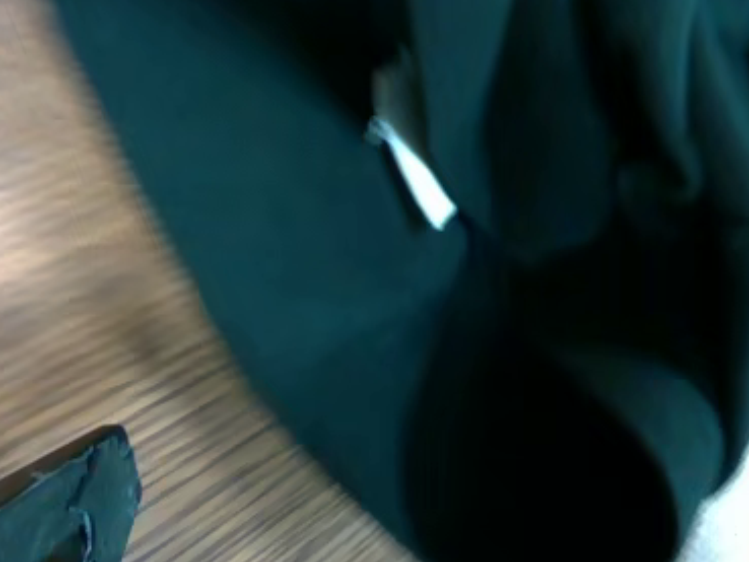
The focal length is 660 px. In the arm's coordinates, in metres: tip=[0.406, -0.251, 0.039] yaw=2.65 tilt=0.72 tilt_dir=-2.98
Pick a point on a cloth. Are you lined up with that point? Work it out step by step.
Cloth: at (443, 349)
Where the gripper would land if it went straight down: (322, 383)
Error right in the image ≈ 0.029 m
Error up in the image ≈ 0.003 m
Image right, in the arm's axes = (cos(yaw), sin(yaw)) = (cos(2.65), sin(2.65)) = (-0.882, 0.472)
Image up, in the arm's axes = (-sin(yaw), cos(yaw)) = (-0.472, -0.882)
Move = error right × image right + error up × image up = 0.029 × (-0.882, 0.472) + 0.003 × (-0.472, -0.882) = (-0.027, 0.011) m
New position = tip + move = (0.406, -0.251) + (-0.027, 0.011) = (0.379, -0.240) m
Distance to move = √((-0.027)² + 0.011²) = 0.029 m
Lined up (within 0.02 m)? 0.029 ≥ 0.02, so no
